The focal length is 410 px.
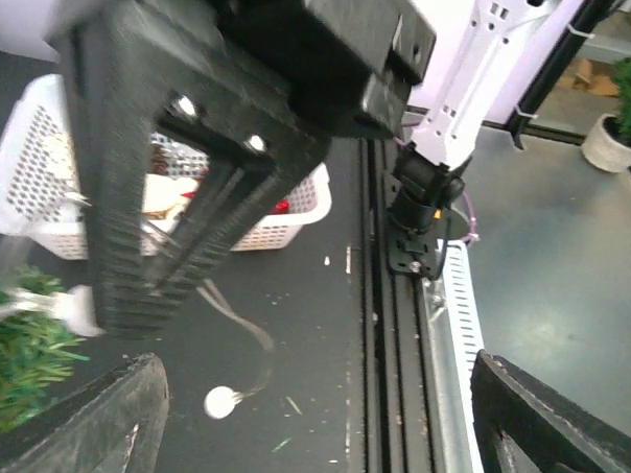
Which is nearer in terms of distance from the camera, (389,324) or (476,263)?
(389,324)

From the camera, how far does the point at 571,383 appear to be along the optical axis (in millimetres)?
495

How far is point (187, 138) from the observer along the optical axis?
0.119 metres

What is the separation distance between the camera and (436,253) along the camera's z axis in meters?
0.573

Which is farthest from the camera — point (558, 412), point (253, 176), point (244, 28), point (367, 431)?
point (367, 431)

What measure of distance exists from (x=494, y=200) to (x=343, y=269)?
311 mm

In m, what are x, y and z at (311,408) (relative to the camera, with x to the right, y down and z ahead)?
(-0.004, 0.180, 0.427)

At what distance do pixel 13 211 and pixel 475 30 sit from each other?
485mm

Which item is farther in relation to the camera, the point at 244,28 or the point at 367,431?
the point at 367,431

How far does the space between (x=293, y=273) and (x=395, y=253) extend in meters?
0.143

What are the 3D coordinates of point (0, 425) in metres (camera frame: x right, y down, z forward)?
(-0.150, 0.090, 0.195)

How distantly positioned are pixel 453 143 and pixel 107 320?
0.422 m

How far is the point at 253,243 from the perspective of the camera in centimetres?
51.0

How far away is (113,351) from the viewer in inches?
16.86

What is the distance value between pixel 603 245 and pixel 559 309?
183mm

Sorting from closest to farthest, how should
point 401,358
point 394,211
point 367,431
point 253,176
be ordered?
1. point 253,176
2. point 367,431
3. point 401,358
4. point 394,211

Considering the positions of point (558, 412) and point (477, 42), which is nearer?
point (558, 412)

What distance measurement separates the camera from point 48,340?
21.8cm

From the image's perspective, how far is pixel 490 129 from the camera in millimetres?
806

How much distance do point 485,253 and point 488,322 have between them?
0.116 metres

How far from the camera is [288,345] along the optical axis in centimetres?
46.6

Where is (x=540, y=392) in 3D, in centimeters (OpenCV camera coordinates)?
(4.0, 2.8, 7.2)

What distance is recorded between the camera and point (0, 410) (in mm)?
199
